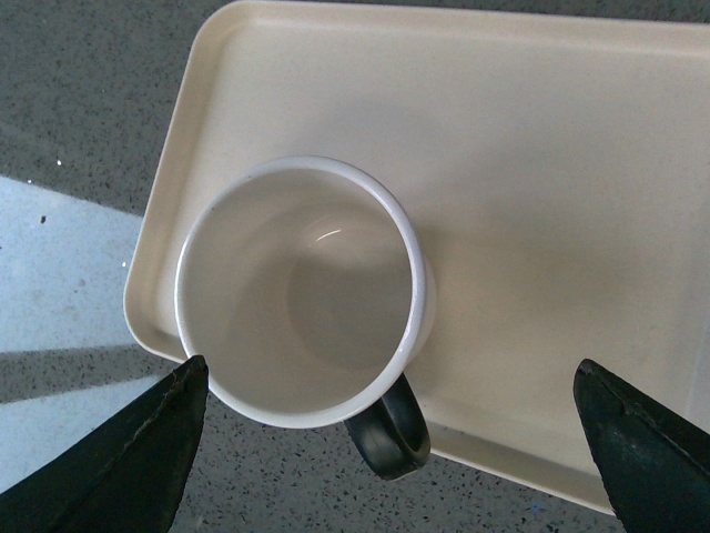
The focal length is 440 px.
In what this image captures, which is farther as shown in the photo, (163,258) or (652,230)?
(163,258)

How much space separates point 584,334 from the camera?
0.21m

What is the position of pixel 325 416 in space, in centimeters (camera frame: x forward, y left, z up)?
(14.5, 1.0, -4.8)

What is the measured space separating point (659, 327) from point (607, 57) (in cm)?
13.6

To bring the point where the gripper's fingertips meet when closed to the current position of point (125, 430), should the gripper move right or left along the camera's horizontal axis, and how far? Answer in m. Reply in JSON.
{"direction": "left", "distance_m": 0.046}

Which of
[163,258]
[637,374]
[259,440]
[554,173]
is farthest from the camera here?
[163,258]

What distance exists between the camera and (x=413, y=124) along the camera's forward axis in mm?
242

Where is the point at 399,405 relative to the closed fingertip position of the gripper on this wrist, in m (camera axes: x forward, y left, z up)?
(0.072, -0.010, -0.030)

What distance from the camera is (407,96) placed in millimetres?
246

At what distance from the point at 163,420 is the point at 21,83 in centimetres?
36.9

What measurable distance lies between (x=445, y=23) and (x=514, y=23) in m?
0.04

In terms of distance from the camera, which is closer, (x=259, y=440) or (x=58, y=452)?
(x=259, y=440)

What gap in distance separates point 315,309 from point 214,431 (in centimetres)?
9.2

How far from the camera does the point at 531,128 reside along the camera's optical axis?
22.6cm

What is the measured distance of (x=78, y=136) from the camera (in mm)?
305

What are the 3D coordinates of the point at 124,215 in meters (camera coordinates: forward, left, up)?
(0.286, 0.150, 0.036)

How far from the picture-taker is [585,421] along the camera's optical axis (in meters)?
0.10

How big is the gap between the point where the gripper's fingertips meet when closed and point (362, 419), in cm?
5.9

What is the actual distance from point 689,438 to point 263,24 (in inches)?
11.66

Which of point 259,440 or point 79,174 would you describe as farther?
point 79,174

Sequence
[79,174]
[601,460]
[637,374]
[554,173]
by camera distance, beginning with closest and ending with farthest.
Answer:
[601,460]
[637,374]
[554,173]
[79,174]

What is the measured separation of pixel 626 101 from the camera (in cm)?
21.6

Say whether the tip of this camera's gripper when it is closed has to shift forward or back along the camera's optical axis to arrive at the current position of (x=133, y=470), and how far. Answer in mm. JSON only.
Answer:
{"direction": "back", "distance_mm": 30}

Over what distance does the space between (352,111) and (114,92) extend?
0.17 meters

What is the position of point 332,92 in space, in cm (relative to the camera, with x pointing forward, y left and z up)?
(25.8, 1.4, 10.5)

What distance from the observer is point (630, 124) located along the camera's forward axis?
21.4 centimetres

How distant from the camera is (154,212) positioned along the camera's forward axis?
0.27 m
